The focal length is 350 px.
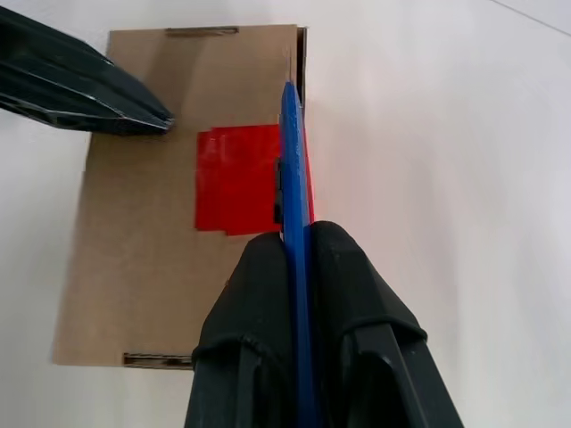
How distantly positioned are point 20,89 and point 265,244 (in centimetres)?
10.7

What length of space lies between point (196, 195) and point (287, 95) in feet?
0.154

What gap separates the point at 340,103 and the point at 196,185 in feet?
0.407

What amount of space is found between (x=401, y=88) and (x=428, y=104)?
0.77 inches

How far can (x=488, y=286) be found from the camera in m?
0.180

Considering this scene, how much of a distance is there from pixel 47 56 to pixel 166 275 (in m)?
0.087

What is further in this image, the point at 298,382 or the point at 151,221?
the point at 151,221

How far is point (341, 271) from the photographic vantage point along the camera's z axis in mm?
67

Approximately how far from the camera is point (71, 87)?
0.121 meters

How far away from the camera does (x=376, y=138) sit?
207mm

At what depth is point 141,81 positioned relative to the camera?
0.145m

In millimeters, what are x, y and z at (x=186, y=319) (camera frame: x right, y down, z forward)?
(-29, 35, 111)

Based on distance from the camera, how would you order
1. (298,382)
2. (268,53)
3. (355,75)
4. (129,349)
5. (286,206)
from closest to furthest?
(298,382), (286,206), (129,349), (268,53), (355,75)

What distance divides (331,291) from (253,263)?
0.054 ft

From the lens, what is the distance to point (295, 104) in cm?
10.7

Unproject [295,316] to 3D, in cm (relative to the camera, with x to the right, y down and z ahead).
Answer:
(0.3, 2.0, 6.5)

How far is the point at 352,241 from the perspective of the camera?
3.11 inches

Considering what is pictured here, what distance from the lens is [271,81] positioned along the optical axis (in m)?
0.140

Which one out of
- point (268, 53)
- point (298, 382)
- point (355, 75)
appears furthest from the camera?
point (355, 75)

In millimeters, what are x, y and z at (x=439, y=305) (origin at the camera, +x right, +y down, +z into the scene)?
(83, 50, 179)

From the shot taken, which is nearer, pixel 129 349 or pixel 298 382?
pixel 298 382

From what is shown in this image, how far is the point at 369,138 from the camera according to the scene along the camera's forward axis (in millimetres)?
207

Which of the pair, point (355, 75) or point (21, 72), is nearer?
point (21, 72)
